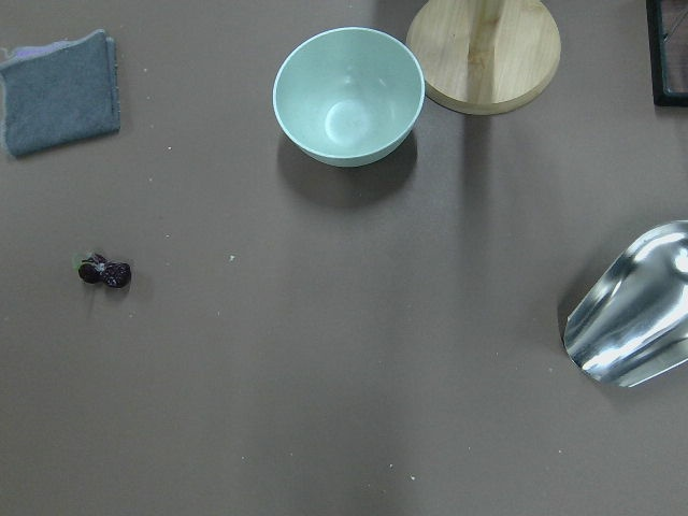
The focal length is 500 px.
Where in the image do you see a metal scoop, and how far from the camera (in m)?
[633,313], 0.392 m

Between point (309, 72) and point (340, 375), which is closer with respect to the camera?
point (340, 375)

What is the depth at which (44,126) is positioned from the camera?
1.694 ft

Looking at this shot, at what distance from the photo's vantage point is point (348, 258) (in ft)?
1.491

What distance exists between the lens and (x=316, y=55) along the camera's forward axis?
1.525ft

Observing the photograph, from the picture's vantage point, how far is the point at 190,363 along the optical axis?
0.442 m

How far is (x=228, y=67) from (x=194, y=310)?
26.0 cm

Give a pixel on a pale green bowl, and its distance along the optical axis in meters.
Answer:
(347,97), 0.487 meters

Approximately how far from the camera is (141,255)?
1.560 ft

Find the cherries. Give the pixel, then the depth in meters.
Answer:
(104, 272), 0.454 meters

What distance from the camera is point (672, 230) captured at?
401mm

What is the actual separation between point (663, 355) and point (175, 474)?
1.329ft

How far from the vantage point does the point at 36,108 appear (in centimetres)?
52.4

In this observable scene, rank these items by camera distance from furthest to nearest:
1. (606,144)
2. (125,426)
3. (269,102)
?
1. (269,102)
2. (606,144)
3. (125,426)

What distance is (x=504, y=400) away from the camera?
40.8 cm

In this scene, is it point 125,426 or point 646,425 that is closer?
point 646,425

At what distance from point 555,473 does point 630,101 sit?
0.344 meters

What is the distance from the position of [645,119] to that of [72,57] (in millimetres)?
587

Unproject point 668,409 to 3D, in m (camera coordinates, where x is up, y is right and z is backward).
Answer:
(-0.121, 0.256, -0.393)

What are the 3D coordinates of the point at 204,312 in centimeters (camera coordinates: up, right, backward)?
(-5.1, -12.8, -45.4)
